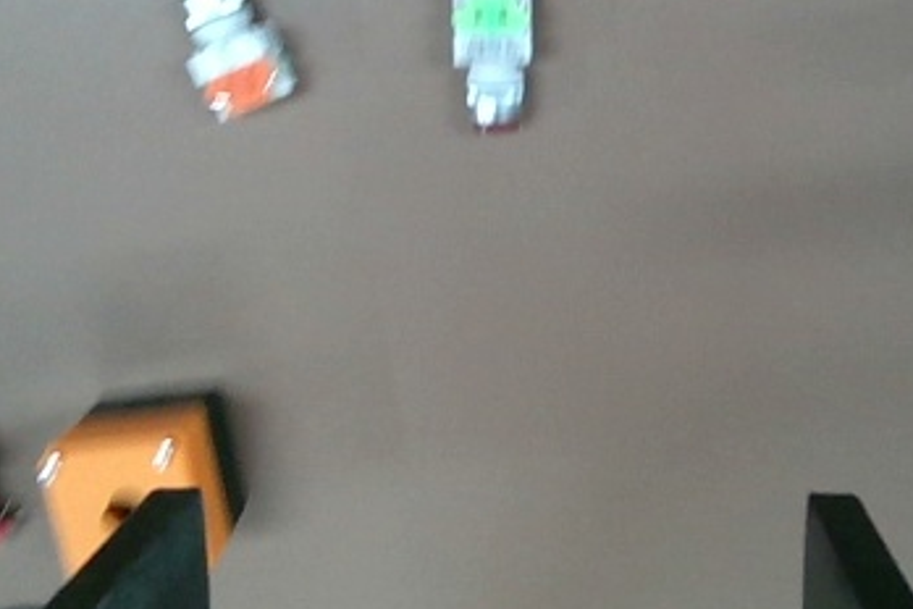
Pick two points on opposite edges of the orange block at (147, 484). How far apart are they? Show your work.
Real span ≈ 9.6 cm
Opposite edges: (44, 495), (238, 475)
Span in pixels = √((238 − 44)² + (495 − 475)²) = 195 px
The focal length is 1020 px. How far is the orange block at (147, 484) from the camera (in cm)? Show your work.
Depth = focal length × real span / span in pixels = 1020 × 9.6 / 195 = 50.2 cm
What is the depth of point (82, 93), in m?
0.517
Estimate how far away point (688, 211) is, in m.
0.534
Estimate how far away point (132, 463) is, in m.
0.494
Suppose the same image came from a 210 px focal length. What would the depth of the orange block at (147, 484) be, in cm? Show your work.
Depth = focal length × real span / span in pixels = 210 × 9.6 / 195 = 10.3 cm
